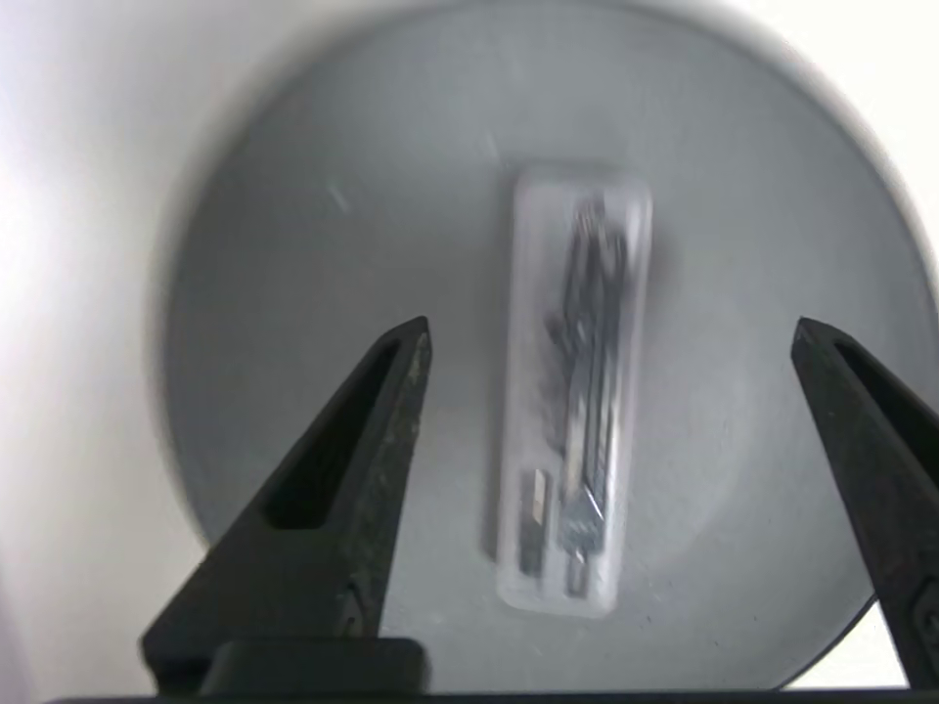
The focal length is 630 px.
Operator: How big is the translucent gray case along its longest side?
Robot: ~13.9 centimeters
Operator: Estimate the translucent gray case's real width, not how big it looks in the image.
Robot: ~4.0 centimeters
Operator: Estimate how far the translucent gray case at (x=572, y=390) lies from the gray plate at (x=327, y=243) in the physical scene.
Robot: ~8.7 centimeters
